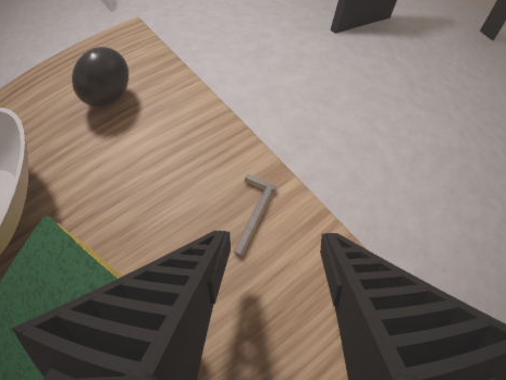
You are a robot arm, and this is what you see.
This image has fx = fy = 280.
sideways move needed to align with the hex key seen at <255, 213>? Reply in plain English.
The left/right gap between the gripper fingers and the hex key seen at <255, 213> measures 11 mm left.
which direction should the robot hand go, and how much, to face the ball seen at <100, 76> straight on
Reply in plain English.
The in-plane displacement between the gripper axis and the ball seen at <100, 76> amounts to 111 mm left and 75 mm up.
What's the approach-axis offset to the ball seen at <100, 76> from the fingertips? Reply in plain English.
Counting only the direction the gripper points, the ball seen at <100, 76> is ahead of the jaw tips by 57 mm.
